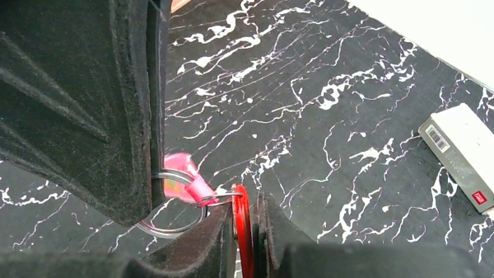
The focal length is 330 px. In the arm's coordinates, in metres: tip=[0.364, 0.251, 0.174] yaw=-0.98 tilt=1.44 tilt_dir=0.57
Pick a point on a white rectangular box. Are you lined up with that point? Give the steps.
White rectangular box: pixel (480, 163)
Going straight down, the gripper lands at: (232, 274)
Error right in the image ≈ 0.250 m
Error up in the image ≈ 0.103 m
Image right, in the arm's axes = (cos(yaw), sin(yaw)) = (cos(-0.98), sin(-0.98)) = (0.557, -0.830)
Image up, in the arm's axes = (-sin(yaw), cos(yaw)) = (0.830, 0.557)
Move = error right × image right + error up × image up = 0.250 × (0.557, -0.830) + 0.103 × (0.830, 0.557) = (0.225, -0.150) m
Goal = tip + move = (0.364, 0.251) + (0.225, -0.150) = (0.589, 0.101) m
Distance to move = √(0.225² + (-0.150)²) = 0.270 m
Lined up (within 0.02 m)? 0.270 ≥ 0.02, so no
